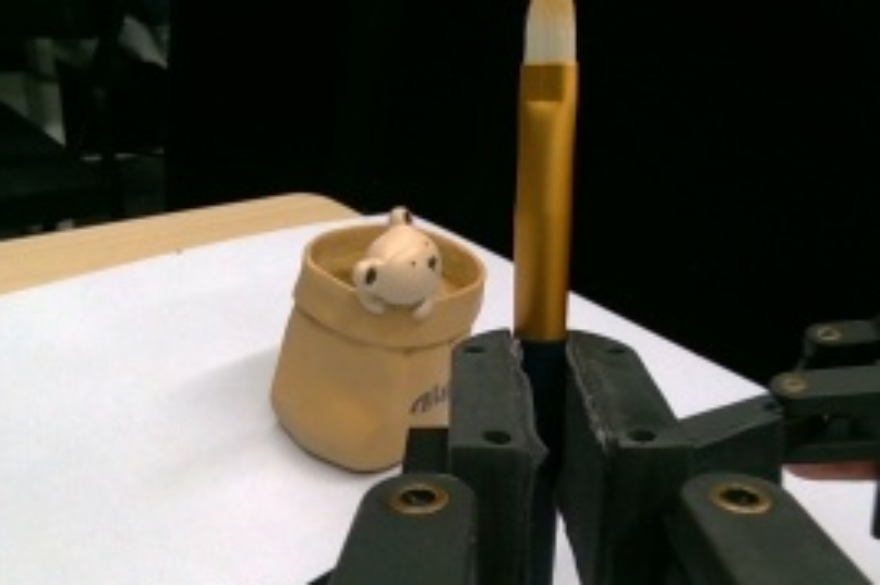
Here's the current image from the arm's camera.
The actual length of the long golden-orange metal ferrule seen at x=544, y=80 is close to 3.3 centimetres.
